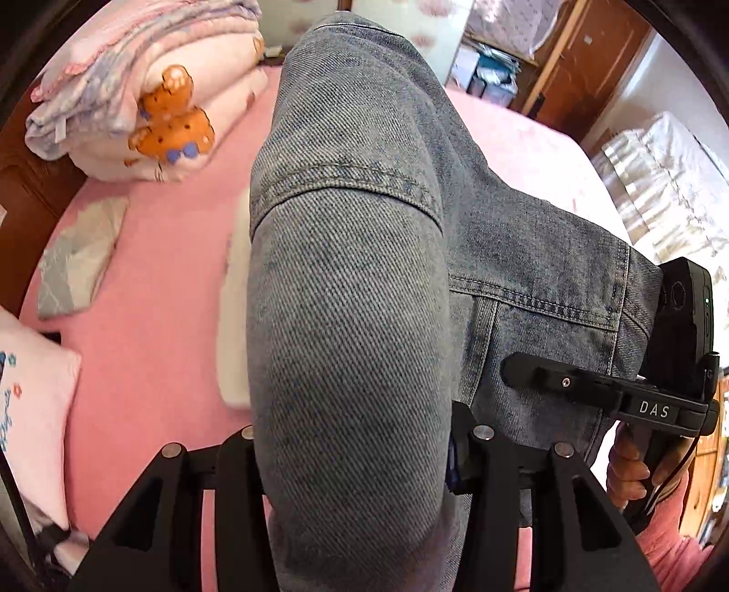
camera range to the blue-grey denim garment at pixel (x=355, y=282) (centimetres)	6.1
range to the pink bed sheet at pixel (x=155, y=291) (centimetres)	46.4
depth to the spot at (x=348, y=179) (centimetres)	6.4
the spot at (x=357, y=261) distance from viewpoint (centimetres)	6.2
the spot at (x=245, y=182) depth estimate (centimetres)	59.6
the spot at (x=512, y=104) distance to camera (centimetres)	151.3
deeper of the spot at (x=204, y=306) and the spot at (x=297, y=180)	spot at (x=204, y=306)
